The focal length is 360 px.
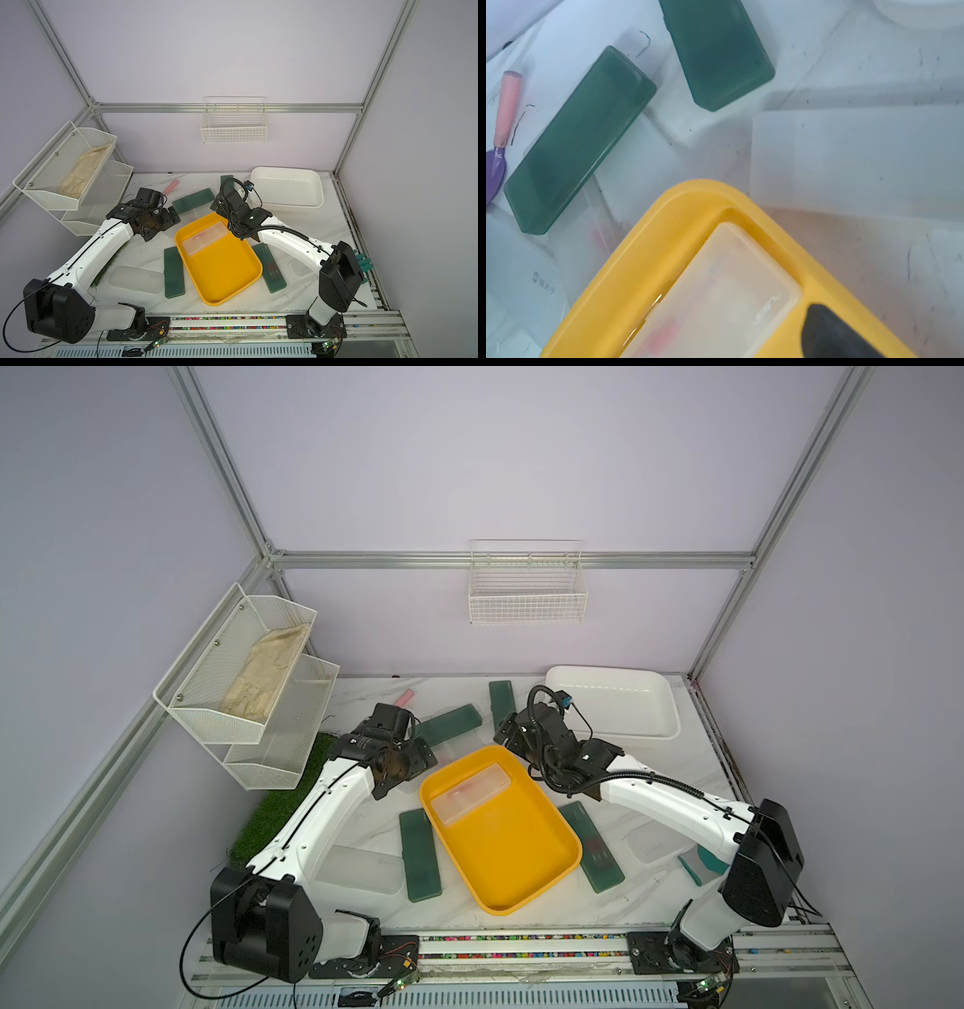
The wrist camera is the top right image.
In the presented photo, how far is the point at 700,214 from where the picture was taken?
0.959 feet

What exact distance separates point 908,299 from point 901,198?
0.061 meters

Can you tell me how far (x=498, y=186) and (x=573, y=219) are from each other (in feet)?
0.585

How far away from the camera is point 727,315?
0.285 metres

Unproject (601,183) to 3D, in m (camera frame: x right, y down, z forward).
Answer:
(-0.134, 0.006, 0.376)

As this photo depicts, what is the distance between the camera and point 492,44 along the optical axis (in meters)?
0.514

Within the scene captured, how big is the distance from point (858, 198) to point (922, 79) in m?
0.091

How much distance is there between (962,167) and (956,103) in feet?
0.116

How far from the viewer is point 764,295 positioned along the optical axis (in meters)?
0.276

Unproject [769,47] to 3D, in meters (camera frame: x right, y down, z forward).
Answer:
(0.037, -0.108, 0.325)

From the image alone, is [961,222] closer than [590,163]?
Yes

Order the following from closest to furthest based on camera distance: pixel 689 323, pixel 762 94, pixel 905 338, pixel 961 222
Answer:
pixel 961 222 → pixel 905 338 → pixel 689 323 → pixel 762 94

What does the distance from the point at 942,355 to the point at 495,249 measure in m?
0.451

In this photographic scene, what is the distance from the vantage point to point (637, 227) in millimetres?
271

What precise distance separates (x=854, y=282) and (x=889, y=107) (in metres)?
0.110

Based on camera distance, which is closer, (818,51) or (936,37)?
(936,37)

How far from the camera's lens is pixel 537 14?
490 millimetres

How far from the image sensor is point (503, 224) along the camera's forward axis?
1.420ft

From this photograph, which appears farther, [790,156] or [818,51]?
[818,51]

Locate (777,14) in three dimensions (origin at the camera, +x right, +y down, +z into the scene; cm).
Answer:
(4.4, -13.6, 32.6)

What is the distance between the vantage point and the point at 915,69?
285 millimetres

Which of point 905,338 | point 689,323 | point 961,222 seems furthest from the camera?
point 689,323

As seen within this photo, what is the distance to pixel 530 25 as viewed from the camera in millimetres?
497
